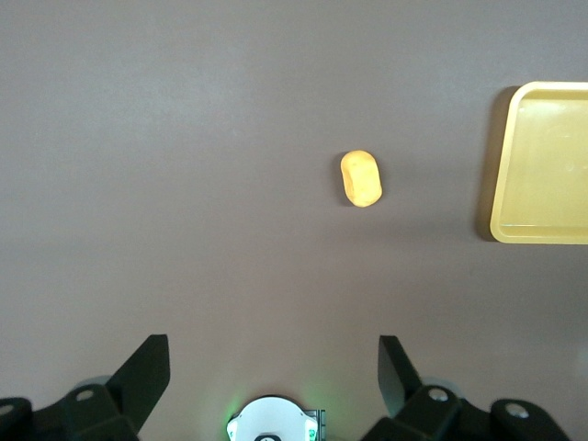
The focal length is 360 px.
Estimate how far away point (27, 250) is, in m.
0.657
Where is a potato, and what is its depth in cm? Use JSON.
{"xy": [363, 179], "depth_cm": 56.3}
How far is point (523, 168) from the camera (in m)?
0.603
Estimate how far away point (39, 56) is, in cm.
57.1
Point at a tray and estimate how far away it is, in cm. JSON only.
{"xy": [537, 230], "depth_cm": 62.6}
